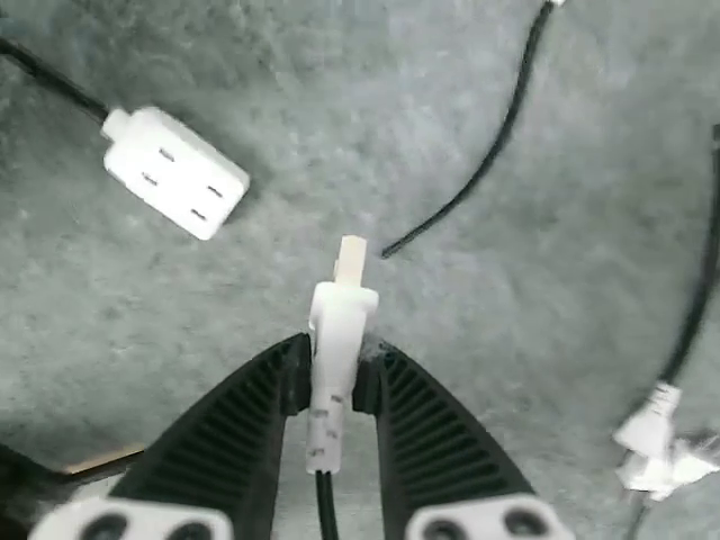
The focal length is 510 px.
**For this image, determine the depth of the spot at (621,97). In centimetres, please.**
22.0 centimetres

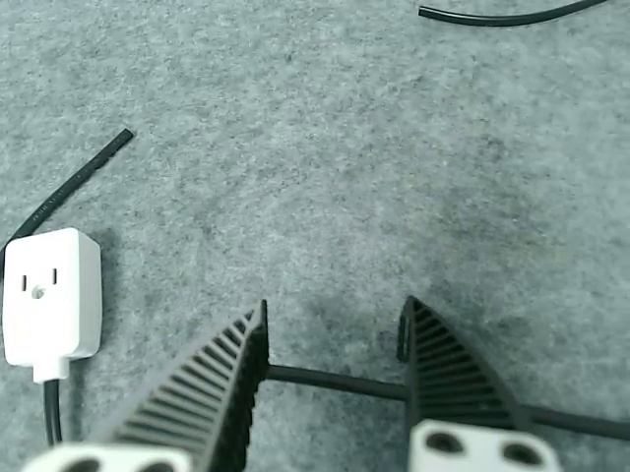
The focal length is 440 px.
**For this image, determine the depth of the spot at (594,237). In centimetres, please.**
17.2 centimetres

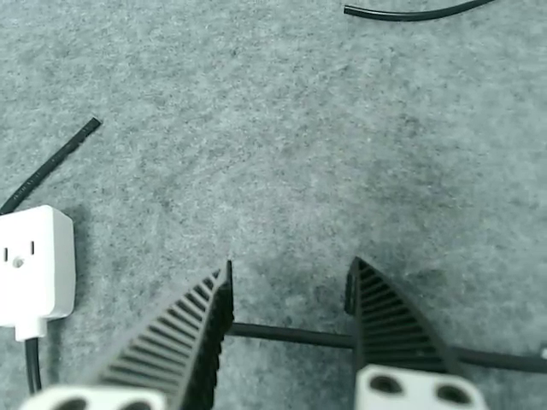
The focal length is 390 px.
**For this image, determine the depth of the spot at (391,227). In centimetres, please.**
17.4 centimetres

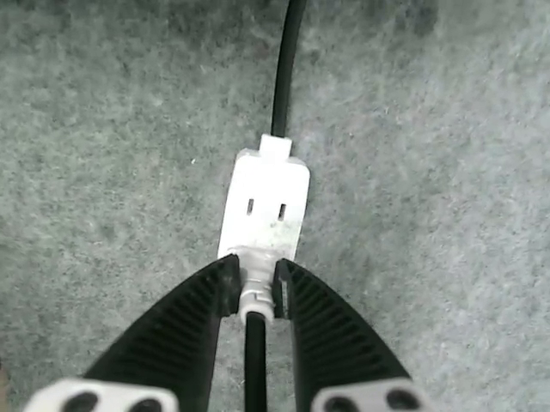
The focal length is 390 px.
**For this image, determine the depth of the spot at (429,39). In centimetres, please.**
15.0 centimetres

